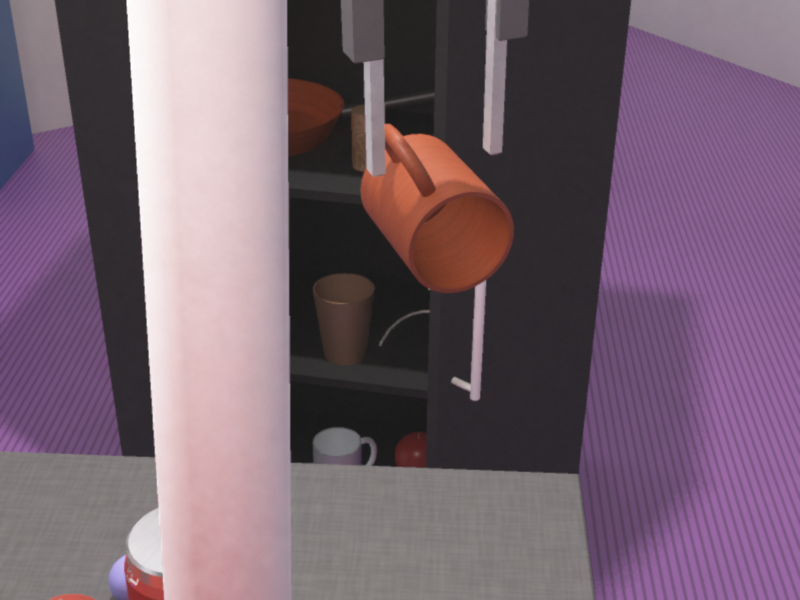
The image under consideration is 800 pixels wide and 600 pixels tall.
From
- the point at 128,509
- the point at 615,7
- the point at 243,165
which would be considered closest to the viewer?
the point at 243,165

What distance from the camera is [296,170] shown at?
157.0cm

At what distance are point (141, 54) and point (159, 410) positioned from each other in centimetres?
10.3

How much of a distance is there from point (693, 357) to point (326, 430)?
2.740 ft

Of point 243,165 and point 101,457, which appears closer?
point 243,165

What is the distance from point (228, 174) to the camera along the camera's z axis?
0.963 feet

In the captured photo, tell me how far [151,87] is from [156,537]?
528 mm

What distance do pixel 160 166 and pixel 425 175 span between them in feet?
1.267

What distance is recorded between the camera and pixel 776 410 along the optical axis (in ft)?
7.024

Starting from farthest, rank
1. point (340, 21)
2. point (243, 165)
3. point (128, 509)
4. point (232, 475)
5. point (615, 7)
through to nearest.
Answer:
point (340, 21) → point (615, 7) → point (128, 509) → point (232, 475) → point (243, 165)

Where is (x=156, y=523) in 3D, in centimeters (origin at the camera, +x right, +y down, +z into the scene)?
(-16.6, 15.2, 77.2)

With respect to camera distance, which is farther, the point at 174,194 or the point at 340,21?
the point at 340,21

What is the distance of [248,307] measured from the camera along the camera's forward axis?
31.1 cm

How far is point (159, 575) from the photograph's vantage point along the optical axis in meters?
0.731

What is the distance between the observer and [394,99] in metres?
1.656

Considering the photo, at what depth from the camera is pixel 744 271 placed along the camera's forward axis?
260.8cm

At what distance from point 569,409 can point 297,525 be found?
0.673 meters

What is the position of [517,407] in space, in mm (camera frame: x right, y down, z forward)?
(147, 134, 1415)

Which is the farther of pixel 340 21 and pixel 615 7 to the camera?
pixel 340 21

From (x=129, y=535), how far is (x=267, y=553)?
445 millimetres

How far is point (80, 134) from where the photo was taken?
1.523m

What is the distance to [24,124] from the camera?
10.171 ft

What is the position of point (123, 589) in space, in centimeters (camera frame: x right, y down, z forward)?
(-20.8, 21.7, 85.0)
